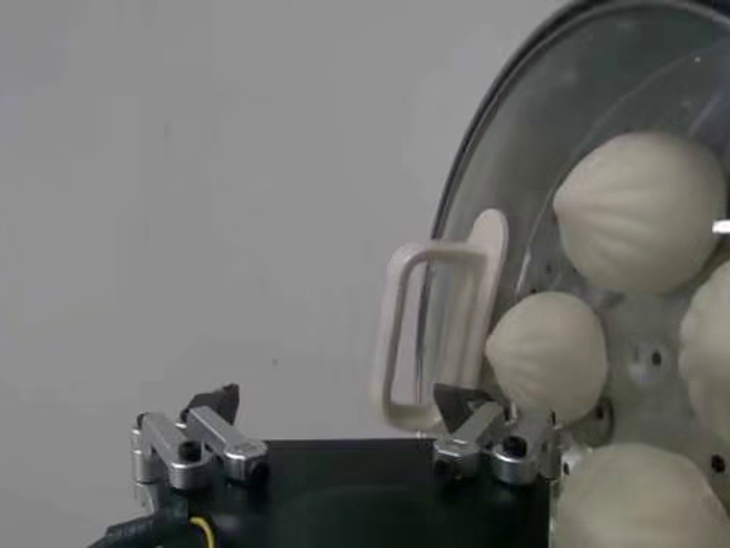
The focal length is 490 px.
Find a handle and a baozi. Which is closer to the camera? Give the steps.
Handle: at (487, 233), depth ≈ 32.1 cm
Baozi: at (639, 200), depth ≈ 21.0 cm
Comparison: 21.0 < 32.1
Closer: baozi
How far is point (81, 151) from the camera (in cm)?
49.6
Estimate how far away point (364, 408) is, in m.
0.530
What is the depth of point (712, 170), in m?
0.209
